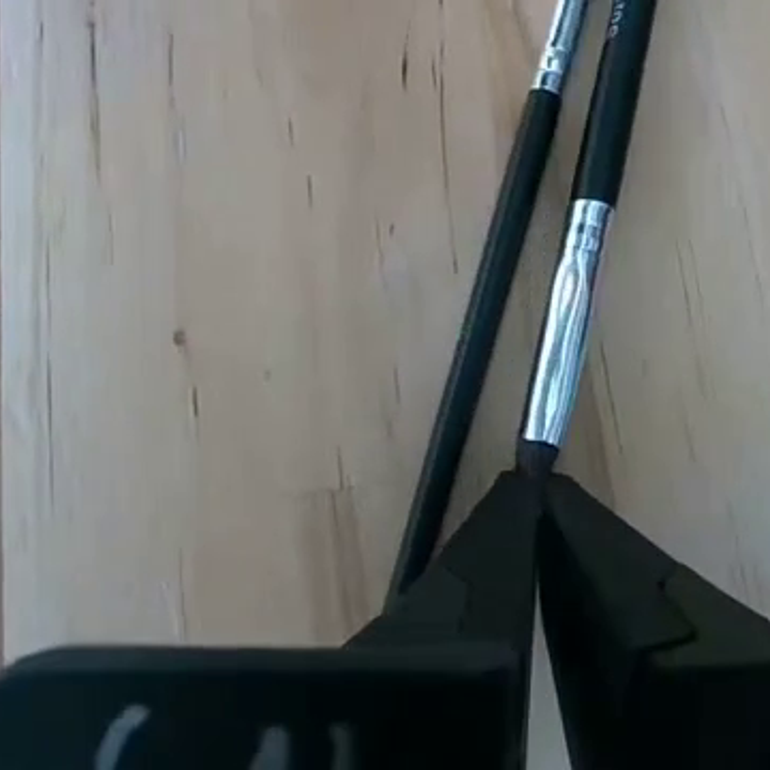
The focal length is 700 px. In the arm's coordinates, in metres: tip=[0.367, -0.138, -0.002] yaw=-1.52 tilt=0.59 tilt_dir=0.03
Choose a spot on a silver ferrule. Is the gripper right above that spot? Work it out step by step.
Silver ferrule: pixel (550, 405)
Where the gripper would land: (545, 510)
Offset right in the picture ≈ 0.000 m
Offset up in the picture ≈ 0.013 m
Picture right, in the arm's axes = (cos(yaw), sin(yaw)) = (cos(-1.52), sin(-1.52)) = (0.051, -0.999)
Picture up, in the arm's axes = (-sin(yaw), cos(yaw)) = (0.999, 0.051)
Move = offset right * picture right + offset up * picture up = 0.000 * (0.051, -0.999) + 0.013 * (0.999, 0.051) = (0.013, 0.001) m
New position = tip + move = (0.367, -0.138) + (0.013, 0.001) = (0.380, -0.137) m
Length of the move = sqrt(0.013^2 + 0.001^2) = 0.013 m
Lined up (within 0.02 m)? 0.013 < 0.02, so yes
